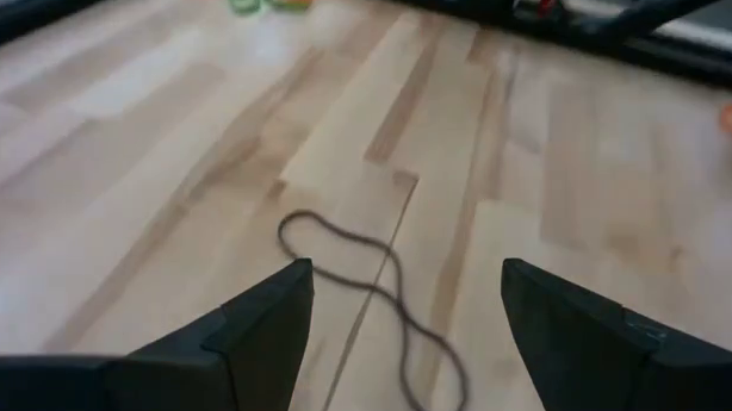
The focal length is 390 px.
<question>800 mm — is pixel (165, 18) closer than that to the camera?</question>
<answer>Yes.</answer>
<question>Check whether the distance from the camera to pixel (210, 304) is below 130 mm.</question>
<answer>No.</answer>
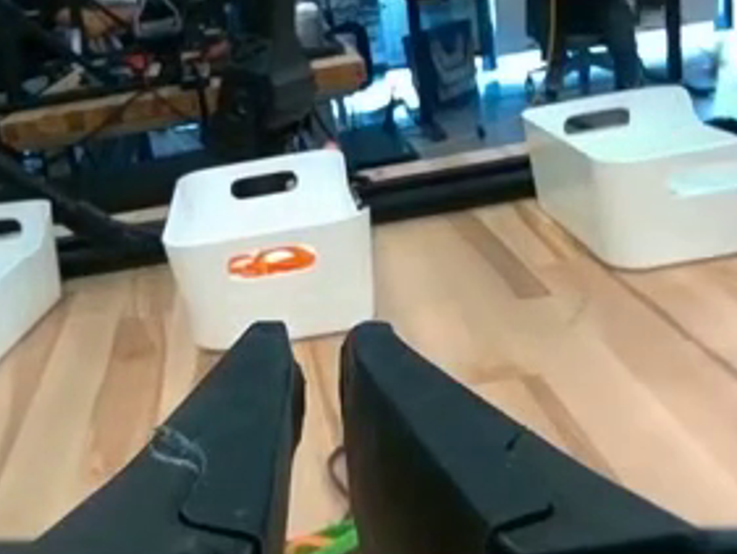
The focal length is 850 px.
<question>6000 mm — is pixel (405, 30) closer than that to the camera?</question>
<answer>Yes.</answer>
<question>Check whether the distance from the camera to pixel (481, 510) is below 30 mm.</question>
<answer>No.</answer>
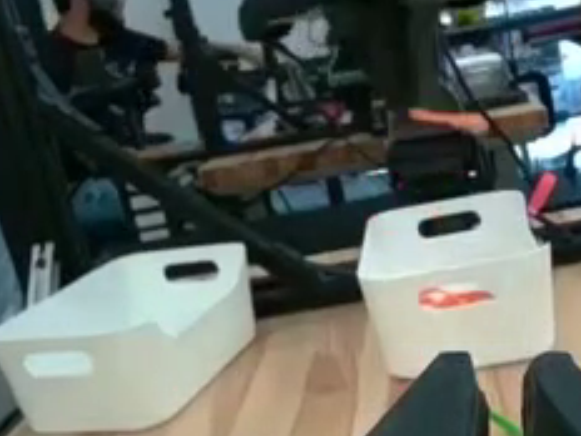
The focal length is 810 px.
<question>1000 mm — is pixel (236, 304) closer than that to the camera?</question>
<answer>Yes.</answer>
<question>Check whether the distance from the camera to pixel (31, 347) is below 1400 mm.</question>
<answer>Yes.</answer>
